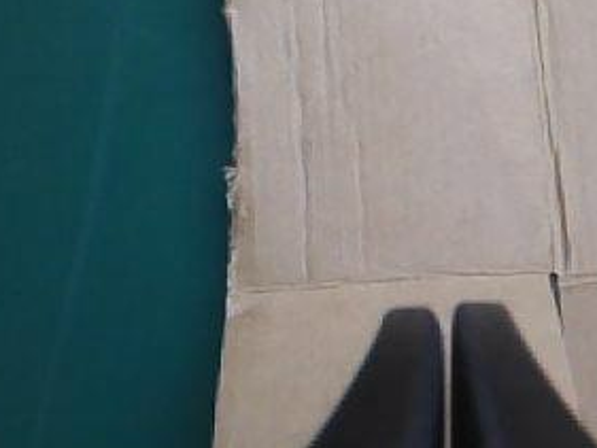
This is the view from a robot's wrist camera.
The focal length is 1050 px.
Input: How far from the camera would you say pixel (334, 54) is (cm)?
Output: 32.8 cm or so.
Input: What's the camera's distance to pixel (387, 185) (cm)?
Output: Close to 31.7 cm.
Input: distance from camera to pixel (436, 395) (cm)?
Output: 9.8 cm, roughly.
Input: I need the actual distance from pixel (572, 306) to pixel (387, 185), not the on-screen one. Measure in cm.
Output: Approximately 6.5 cm.
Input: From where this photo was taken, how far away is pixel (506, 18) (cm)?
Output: 31.7 cm from the camera.
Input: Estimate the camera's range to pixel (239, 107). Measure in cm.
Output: 33.2 cm from the camera.
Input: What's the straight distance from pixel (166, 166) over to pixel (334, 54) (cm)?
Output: Around 6.3 cm.
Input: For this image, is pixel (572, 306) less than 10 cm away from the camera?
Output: Nope.
